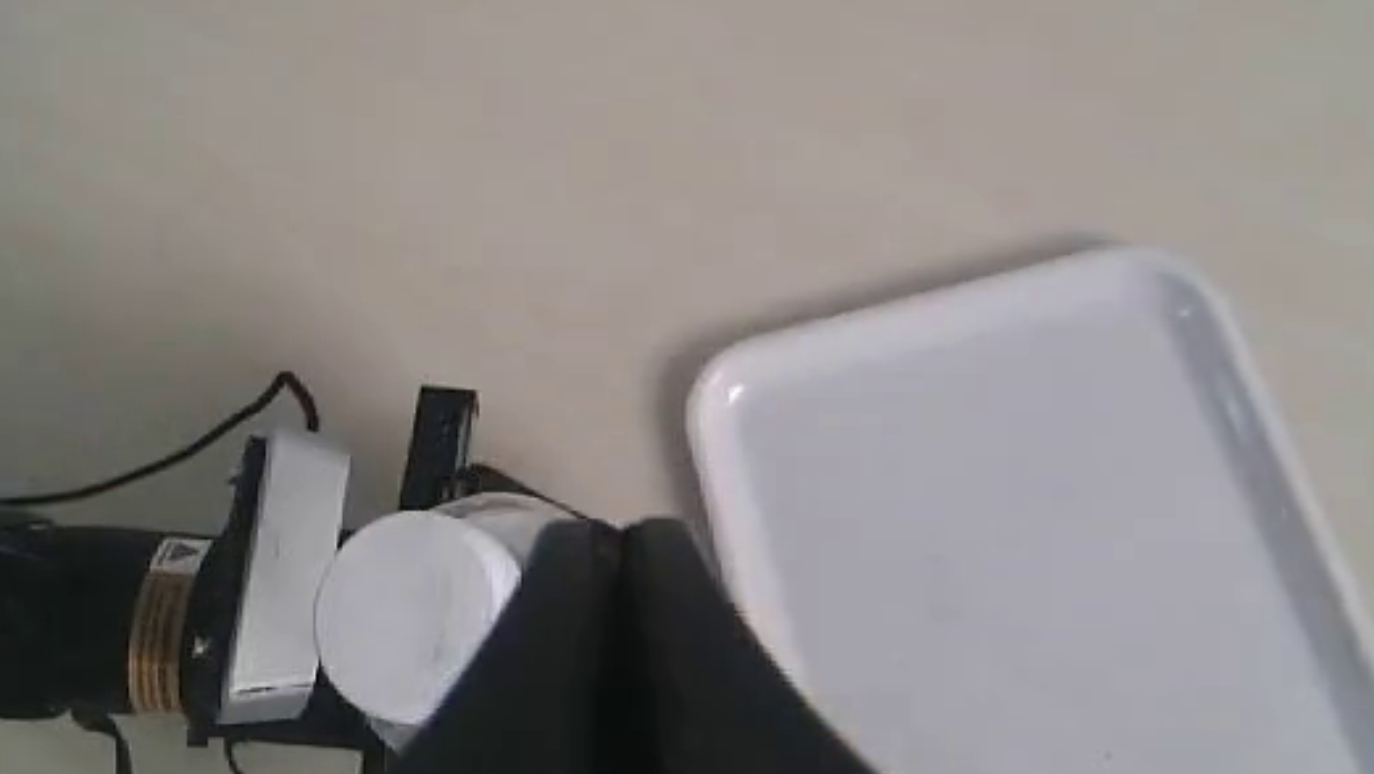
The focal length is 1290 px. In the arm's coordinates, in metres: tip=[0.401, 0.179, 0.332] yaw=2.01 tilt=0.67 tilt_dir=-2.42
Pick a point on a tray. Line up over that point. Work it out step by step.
Tray: at (1027, 572)
Spot straight below the gripper: (808, 634)
Error right in the image ≈ 0.076 m
Error up in the image ≈ 0.022 m
Image right, in the arm's axes = (cos(yaw), sin(yaw)) = (cos(2.01), sin(2.01)) = (-0.425, 0.905)
Image up, in the arm's axes = (-sin(yaw), cos(yaw)) = (-0.905, -0.425)
Move = error right * image right + error up * image up = 0.076 * (-0.425, 0.905) + 0.022 * (-0.905, -0.425) = (-0.052, 0.059) m
Goal = tip + move = (0.401, 0.179) + (-0.052, 0.059) = (0.349, 0.238) m
Distance to move = sqrt((-0.052)^2 + 0.059^2) = 0.079 m
Lined up already (within 0.02 m)? 0.079 >= 0.02, so no
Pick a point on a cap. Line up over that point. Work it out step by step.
Cap: at (417, 617)
Spot straight below the gripper: (808, 634)
Error right in the image ≈ -0.071 m
Error up in the image ≈ 0.002 m
Image right, in the arm's axes = (cos(yaw), sin(yaw)) = (cos(2.01), sin(2.01)) = (-0.425, 0.905)
Image up, in the arm's axes = (-sin(yaw), cos(yaw)) = (-0.905, -0.425)
Move = error right * image right + error up * image up = -0.071 * (-0.425, 0.905) + 0.002 * (-0.905, -0.425) = (0.028, -0.065) m
Goal = tip + move = (0.401, 0.179) + (0.028, -0.065) = (0.429, 0.114) m
Distance to move = sqrt(0.028^2 + (-0.065)^2) = 0.071 m
Lined up already (within 0.02 m)? 0.071 >= 0.02, so no
